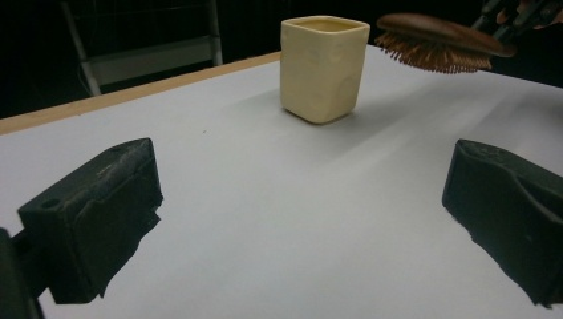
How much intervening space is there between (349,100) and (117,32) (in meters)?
1.898

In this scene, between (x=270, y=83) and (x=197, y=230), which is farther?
(x=270, y=83)

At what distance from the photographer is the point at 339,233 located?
22.3cm

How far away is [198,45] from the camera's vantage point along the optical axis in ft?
5.667

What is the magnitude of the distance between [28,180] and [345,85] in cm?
33.5

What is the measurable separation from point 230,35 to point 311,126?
83.84 inches

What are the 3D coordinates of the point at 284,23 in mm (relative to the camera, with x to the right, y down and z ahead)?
(4, -154, 324)

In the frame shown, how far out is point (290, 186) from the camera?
26.6cm

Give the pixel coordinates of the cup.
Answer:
(323, 67)

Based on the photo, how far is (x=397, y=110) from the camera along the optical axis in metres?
0.397

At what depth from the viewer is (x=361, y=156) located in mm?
308

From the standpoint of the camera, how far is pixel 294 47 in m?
0.322

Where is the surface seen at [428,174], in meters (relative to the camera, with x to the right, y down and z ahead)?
(0.146, 0.015, 0.285)

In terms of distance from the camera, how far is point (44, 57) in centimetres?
135.2

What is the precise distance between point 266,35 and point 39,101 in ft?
5.346

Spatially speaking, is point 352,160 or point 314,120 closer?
point 352,160

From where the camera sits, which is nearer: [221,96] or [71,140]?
[71,140]

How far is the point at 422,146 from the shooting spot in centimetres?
32.5
